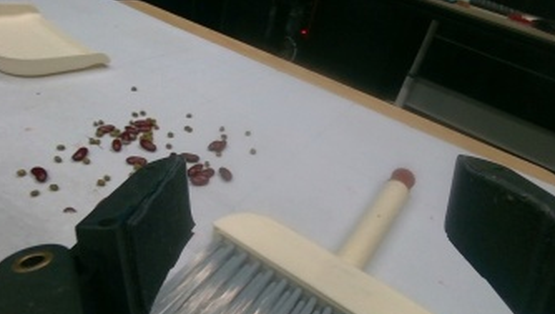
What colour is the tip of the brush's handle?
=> Reddish brown
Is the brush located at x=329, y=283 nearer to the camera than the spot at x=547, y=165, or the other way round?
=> The brush located at x=329, y=283 is nearer the lens.
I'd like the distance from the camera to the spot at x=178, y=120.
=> Approximately 35.4 cm.
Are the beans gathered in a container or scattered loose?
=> Scattered loose
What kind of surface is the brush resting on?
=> A white tabletop
